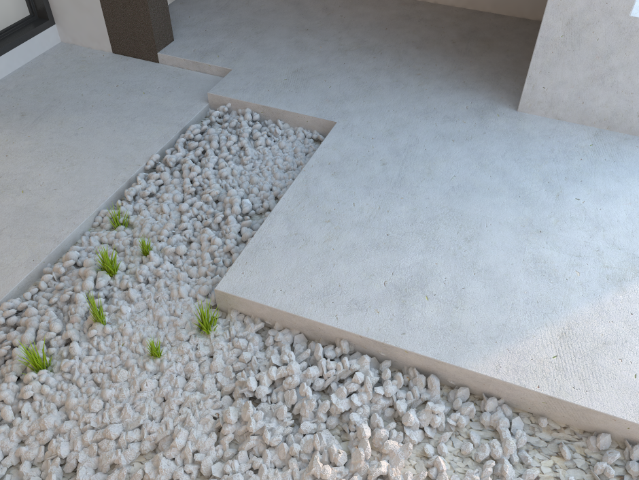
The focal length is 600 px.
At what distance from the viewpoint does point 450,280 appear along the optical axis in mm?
2145

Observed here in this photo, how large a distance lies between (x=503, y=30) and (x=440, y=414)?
8.91 ft

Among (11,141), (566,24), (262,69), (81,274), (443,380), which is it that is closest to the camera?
(443,380)

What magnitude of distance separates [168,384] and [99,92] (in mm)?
1928

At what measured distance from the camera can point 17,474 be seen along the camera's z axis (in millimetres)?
1683

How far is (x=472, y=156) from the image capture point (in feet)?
8.95

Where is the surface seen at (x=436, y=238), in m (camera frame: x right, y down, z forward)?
(0.45, 0.00, 2.31)

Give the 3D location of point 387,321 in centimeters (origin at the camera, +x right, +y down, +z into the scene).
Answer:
(23, 27, 200)

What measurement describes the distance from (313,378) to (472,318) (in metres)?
0.58

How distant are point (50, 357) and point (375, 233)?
124 cm

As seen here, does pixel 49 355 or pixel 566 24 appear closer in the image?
pixel 49 355

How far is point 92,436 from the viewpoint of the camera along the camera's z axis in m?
1.76

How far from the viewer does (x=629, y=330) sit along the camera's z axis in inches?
77.9

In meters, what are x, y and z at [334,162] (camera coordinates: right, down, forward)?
(0.07, -0.34, 2.68)

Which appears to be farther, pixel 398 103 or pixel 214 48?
pixel 214 48

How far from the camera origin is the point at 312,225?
236 cm

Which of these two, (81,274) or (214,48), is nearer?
(81,274)

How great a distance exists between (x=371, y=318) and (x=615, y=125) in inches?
67.0

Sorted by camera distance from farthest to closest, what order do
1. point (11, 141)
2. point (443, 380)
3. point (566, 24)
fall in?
point (11, 141), point (566, 24), point (443, 380)

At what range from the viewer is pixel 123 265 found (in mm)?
2284

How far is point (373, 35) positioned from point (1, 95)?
2062mm

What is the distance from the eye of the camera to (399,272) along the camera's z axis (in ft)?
7.13

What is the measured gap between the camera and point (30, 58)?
3.48 m
